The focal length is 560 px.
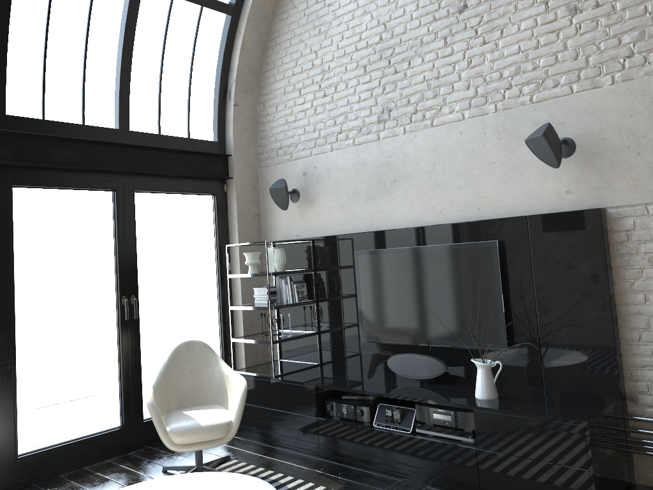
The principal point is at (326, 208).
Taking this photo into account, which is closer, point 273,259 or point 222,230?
point 273,259

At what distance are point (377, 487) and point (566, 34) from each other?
3290 mm

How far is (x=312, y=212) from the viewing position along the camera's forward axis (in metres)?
5.42

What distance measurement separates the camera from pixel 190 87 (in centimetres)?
557

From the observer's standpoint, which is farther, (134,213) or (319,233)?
(319,233)

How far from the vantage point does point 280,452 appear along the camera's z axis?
454 cm

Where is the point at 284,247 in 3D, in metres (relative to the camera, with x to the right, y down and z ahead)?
(-0.42, 0.39, 5.55)

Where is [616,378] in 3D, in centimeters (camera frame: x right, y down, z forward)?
(180, 105, 350)

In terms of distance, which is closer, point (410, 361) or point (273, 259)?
point (410, 361)

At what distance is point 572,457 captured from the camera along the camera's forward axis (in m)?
3.09

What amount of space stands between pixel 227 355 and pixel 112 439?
1.30 meters

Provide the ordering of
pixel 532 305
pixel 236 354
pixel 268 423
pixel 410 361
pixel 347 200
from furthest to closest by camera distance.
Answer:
pixel 236 354 > pixel 347 200 > pixel 268 423 > pixel 410 361 > pixel 532 305

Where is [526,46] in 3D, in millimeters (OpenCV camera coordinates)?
(1426, -1151, 4025)

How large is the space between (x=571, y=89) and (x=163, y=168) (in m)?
3.51

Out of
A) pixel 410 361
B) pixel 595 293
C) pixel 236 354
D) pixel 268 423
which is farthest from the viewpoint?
pixel 236 354

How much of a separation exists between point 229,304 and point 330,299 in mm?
932

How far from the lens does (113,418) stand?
5912mm

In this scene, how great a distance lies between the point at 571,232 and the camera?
370cm

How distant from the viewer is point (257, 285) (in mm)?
5810

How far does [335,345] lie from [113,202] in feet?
7.64

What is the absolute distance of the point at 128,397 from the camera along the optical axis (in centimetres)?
480

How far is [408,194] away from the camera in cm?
468

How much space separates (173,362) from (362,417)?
1.55 metres
